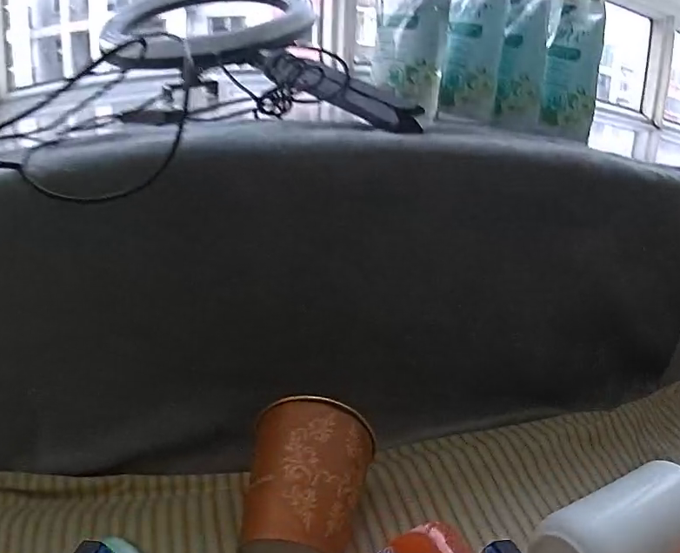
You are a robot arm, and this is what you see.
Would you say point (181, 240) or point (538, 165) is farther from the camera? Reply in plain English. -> Point (538, 165).
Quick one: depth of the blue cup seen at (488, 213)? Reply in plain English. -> I can't answer that: there isn't a blue cup in the photo.
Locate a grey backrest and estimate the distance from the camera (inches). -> (222, 295), 13.0 in
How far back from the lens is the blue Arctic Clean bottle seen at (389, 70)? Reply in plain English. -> I can't tell, because I don't see any blue Arctic Clean bottle.
